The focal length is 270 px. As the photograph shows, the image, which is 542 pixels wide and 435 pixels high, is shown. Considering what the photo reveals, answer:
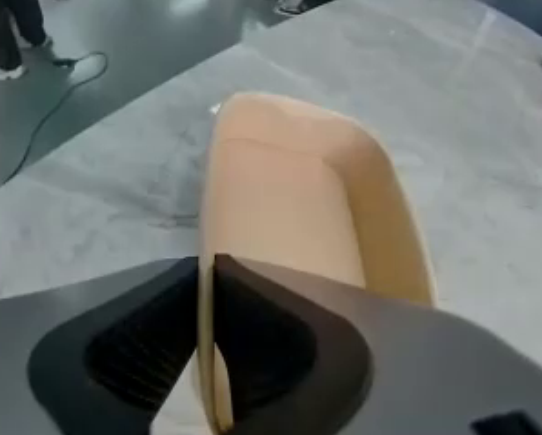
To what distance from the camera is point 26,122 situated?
0.999 meters

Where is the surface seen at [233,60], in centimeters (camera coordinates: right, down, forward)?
(-3.6, -16.9, 26.6)

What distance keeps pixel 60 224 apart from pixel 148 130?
0.105 m

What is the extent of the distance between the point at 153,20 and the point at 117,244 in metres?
2.083

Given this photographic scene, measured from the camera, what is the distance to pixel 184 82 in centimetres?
24.0

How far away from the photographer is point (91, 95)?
114.1cm

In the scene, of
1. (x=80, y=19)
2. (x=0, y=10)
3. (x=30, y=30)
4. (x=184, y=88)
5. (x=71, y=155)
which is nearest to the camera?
(x=71, y=155)

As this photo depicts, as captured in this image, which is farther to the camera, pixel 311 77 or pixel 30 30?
pixel 30 30

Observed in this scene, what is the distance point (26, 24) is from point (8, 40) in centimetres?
22.8

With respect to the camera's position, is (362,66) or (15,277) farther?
(362,66)

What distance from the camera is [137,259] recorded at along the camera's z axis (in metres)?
0.170

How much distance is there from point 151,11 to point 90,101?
1096 mm

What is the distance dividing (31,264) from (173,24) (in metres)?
2.004

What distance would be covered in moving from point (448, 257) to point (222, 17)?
210.9cm

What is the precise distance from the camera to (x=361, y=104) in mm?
266

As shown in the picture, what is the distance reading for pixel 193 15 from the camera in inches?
63.46

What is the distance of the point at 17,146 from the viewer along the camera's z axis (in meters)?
0.947

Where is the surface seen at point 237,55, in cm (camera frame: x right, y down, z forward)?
(-3.3, -17.9, 27.1)

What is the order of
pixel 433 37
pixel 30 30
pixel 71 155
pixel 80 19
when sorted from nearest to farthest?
pixel 71 155, pixel 433 37, pixel 30 30, pixel 80 19

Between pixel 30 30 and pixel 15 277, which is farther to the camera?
pixel 30 30

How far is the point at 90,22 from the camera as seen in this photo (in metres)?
1.419

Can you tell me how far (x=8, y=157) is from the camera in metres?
0.919

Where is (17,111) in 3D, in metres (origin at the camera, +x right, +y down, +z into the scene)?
(-1.350, -0.469, 1.009)
